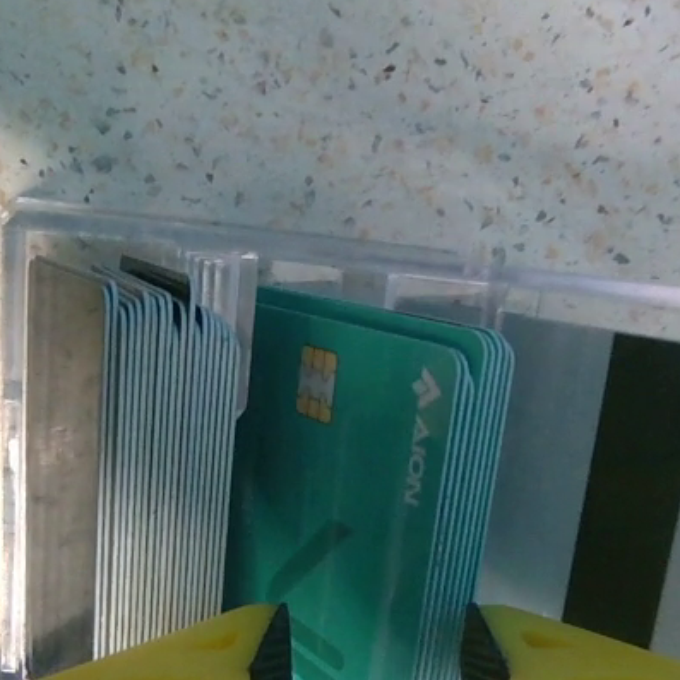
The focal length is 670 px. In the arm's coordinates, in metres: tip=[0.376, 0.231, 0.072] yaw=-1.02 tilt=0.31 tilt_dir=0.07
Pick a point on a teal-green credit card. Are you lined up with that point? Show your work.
Teal-green credit card: pixel (343, 442)
Where the gripper would land: (377, 638)
Error right in the image ~ -0.003 m
Error up in the image ~ 0.027 m
Image right, in the arm's axes = (cos(yaw), sin(yaw)) = (cos(-1.02), sin(-1.02)) = (0.523, -0.852)
Image up, in the arm's axes = (-sin(yaw), cos(yaw)) = (0.852, 0.523)
Move = error right * image right + error up * image up = -0.003 * (0.523, -0.852) + 0.027 * (0.852, 0.523) = (0.021, 0.017) m
New position = tip + move = (0.376, 0.231) + (0.021, 0.017) = (0.397, 0.248) m
Length of the move = sqrt(0.021**2 + 0.017**2) = 0.027 m
Lined up (within 0.02 m)? 0.027 >= 0.02, so no
